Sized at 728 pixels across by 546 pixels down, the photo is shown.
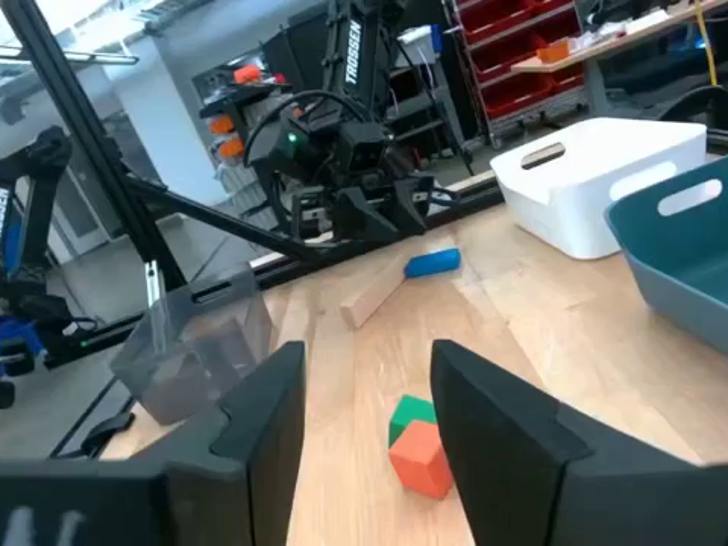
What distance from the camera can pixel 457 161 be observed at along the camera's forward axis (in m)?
3.949

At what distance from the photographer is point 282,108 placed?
0.577 metres

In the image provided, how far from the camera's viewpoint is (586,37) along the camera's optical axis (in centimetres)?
232.7

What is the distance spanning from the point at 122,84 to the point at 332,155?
463.2 cm

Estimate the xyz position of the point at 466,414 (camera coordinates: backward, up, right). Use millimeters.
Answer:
(-86, -24, 17)

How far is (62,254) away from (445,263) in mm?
4829

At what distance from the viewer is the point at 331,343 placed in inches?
20.22

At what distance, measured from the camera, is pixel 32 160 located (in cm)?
72.9

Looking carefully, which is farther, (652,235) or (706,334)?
(652,235)

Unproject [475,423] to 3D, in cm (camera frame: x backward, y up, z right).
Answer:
(-8.3, -2.5, 1.8)

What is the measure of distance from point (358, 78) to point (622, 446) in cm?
65.1

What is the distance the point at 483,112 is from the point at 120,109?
10.537 feet

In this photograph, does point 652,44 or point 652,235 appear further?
point 652,44

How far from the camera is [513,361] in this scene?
38.3 centimetres

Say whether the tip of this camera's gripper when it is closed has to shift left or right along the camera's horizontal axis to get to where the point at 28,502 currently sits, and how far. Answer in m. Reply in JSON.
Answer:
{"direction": "left", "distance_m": 0.025}

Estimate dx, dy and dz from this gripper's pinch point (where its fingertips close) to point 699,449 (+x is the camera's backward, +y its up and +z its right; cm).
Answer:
(-15.6, -7.2, 17.1)

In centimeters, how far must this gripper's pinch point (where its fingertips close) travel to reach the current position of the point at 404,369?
32.5

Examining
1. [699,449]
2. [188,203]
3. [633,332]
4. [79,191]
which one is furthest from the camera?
[79,191]

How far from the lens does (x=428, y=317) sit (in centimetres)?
48.9

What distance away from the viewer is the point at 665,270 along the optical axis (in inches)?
15.24

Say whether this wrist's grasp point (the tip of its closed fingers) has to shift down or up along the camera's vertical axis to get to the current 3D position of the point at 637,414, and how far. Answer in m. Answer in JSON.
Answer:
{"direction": "down", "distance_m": 0.064}

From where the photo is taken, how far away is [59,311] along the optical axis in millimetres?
775

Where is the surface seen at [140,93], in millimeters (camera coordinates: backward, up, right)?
(-4365, 1667, -2075)

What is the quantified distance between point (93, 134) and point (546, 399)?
73.0 cm

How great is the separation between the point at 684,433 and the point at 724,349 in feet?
0.200

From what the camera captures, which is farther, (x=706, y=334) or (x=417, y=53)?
(x=417, y=53)

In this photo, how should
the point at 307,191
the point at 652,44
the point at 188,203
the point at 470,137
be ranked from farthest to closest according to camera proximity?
the point at 470,137
the point at 652,44
the point at 188,203
the point at 307,191
